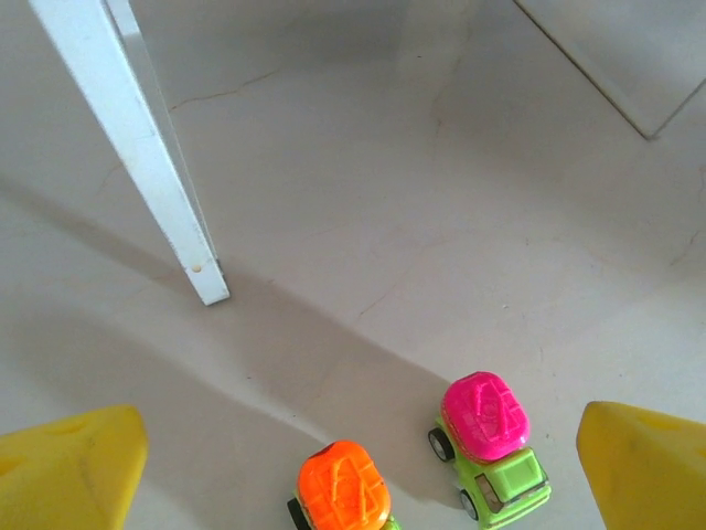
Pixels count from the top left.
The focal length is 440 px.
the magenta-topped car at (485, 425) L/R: right
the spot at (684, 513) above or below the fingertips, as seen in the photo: below
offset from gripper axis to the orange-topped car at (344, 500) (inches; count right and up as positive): +0, -2
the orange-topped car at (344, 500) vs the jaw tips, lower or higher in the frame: lower
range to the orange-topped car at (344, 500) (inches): 5
